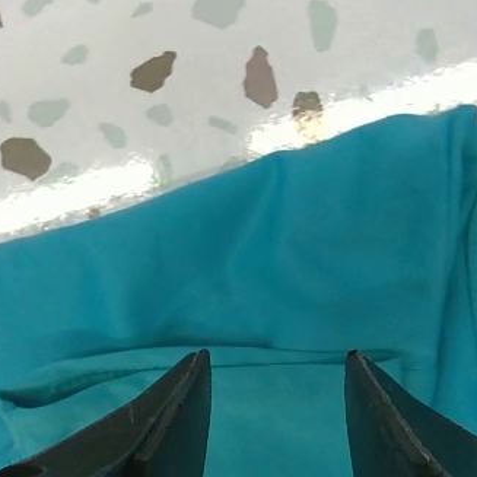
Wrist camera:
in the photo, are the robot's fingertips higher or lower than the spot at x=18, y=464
higher
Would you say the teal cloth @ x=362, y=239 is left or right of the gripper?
right
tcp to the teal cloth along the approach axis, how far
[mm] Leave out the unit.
59
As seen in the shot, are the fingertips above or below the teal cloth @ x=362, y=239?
below
